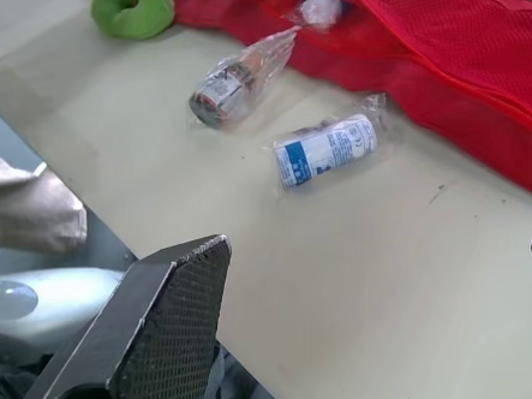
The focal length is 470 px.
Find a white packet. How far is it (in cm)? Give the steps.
Position in the image: (227, 95)
Opposite edges: (201, 121), (296, 26)
Span in pixels = √((296 - 201)² + (121 - 26)²) = 134 px
Real span ≈ 10.3 cm
Distance = focal length × real span / span in pixels = 470 × 10.3 / 134 = 36.1 cm
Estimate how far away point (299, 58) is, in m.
0.356
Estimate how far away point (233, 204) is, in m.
0.296
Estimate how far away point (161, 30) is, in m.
0.383
